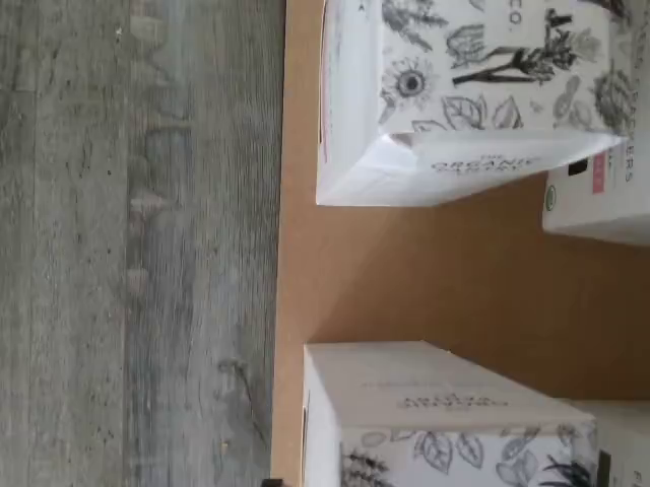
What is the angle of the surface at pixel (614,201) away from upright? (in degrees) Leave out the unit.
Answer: 2
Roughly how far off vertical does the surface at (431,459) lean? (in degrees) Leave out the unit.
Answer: 84
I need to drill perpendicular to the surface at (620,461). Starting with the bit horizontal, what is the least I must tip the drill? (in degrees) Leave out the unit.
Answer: 3
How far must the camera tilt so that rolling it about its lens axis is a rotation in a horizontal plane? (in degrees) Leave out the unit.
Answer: 7
